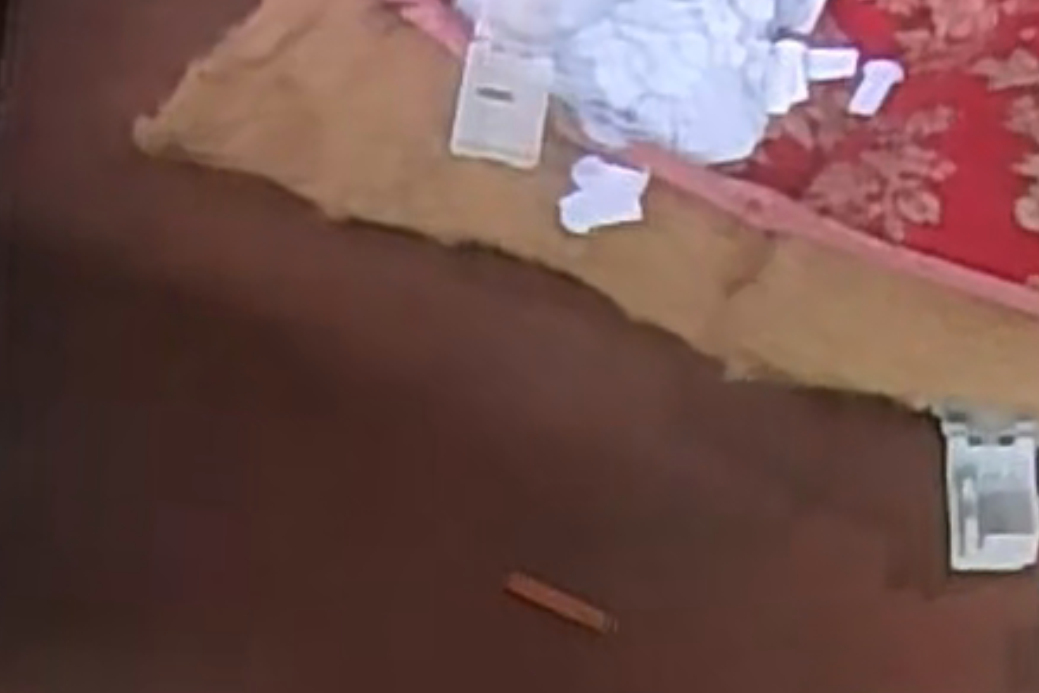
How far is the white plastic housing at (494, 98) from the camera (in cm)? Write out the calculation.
Opposite edges: (514, 50), (491, 164)
True size ≈ 2.6 cm
Size in pixels = √((514 − 491)² + (164 − 50)²) = 116 px
Focal length ≈ 1760 px
Distance = focal length × true size / size in pixels = 1760 × 2.6 / 116 = 39.4 cm
